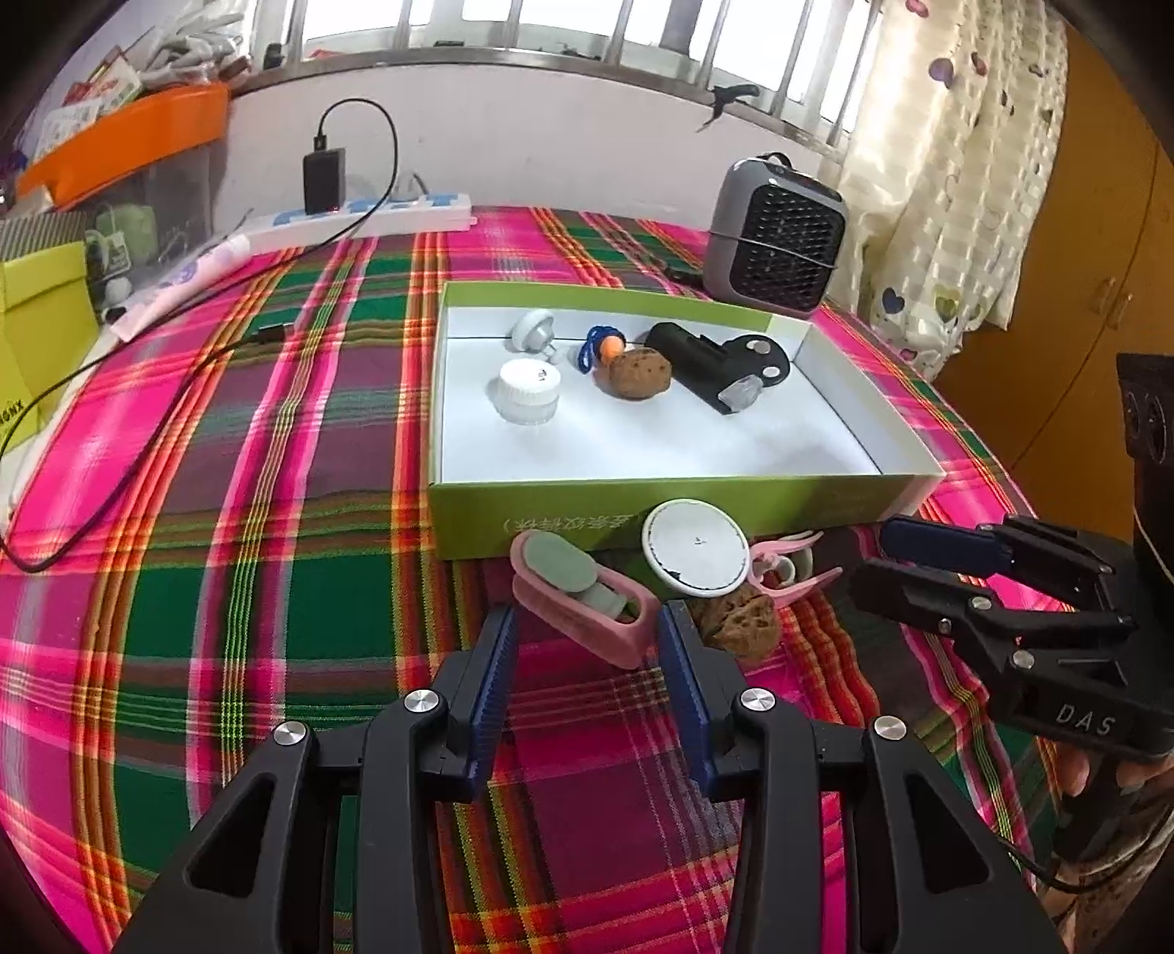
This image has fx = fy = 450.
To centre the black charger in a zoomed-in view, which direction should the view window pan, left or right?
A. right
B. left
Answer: B.
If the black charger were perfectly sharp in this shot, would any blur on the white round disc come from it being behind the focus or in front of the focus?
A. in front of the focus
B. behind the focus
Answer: A.
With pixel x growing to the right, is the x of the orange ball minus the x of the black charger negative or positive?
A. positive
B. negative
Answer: A.
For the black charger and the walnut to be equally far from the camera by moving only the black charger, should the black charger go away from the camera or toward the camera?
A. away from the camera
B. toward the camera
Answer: B.
